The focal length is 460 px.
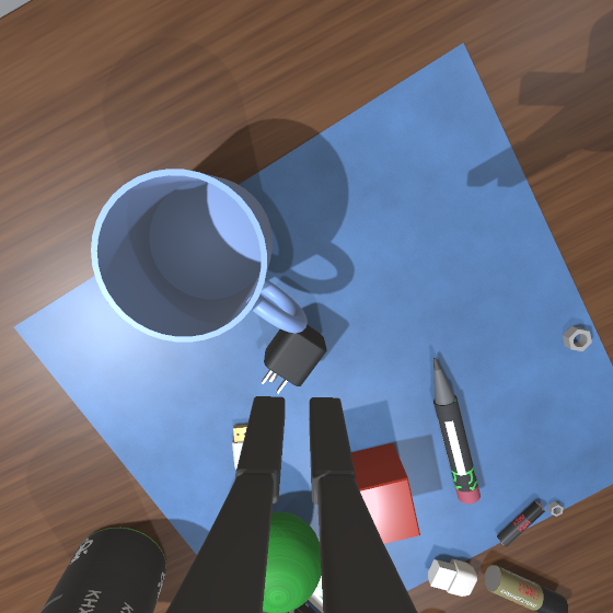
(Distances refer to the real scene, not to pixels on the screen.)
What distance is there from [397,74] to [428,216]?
0.095 m

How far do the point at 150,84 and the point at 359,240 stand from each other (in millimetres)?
171

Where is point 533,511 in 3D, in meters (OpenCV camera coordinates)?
(0.185, 0.167, 0.376)

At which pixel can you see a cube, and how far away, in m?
(386, 492), 0.320 m

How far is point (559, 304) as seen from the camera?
34.4 centimetres

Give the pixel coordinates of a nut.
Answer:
[580, 343]

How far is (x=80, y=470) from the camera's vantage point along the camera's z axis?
362 millimetres

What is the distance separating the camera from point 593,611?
41.5 cm

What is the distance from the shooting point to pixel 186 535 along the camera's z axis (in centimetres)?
37.8

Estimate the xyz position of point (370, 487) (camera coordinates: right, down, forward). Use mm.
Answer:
(44, 125, 320)

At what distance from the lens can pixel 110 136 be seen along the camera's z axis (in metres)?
0.305

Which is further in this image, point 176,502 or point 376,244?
point 176,502

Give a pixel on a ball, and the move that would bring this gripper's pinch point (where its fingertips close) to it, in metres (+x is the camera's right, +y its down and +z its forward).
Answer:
(290,564), offset (-0.008, 0.148, 0.185)

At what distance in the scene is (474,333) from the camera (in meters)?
0.347

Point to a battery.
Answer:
[520, 523]

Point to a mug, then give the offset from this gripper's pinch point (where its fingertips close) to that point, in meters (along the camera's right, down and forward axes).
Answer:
[187,257], offset (-0.080, -0.064, 0.187)

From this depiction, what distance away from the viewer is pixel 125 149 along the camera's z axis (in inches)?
12.11

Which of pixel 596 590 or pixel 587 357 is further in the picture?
pixel 596 590

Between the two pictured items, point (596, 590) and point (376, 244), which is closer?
point (376, 244)

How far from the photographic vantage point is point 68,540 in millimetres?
376

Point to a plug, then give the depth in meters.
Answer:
(293,356), 0.305 meters

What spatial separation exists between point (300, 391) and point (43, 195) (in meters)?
0.227

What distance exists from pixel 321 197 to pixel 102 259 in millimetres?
151
